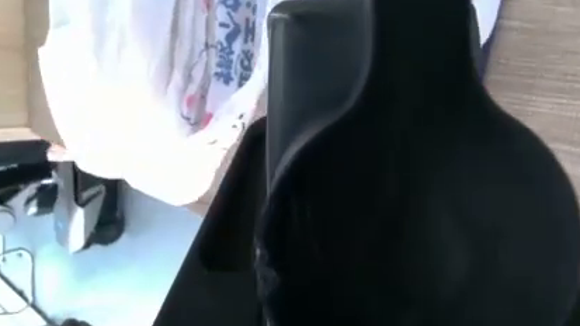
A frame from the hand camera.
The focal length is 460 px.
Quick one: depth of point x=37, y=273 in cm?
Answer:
Depth: 268.6cm.
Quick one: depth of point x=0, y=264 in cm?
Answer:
Depth: 298.4cm.
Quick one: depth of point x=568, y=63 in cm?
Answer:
Depth: 23.3cm.
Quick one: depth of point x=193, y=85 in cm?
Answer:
Depth: 42.5cm.
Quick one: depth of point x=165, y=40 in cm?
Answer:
Depth: 43.4cm.
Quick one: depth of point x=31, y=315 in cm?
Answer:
Depth: 272.2cm.
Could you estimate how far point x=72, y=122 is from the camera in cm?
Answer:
Roughly 39.1cm.
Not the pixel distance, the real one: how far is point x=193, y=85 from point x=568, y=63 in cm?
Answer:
Looks like 30.4cm.
